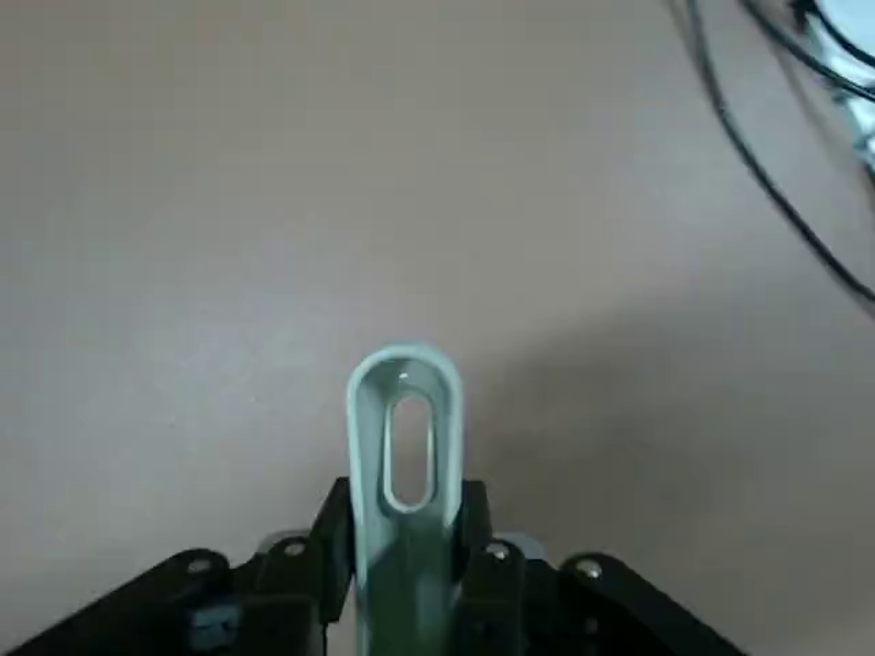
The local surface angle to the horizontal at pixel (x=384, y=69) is 0 deg.
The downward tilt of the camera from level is 86 deg.
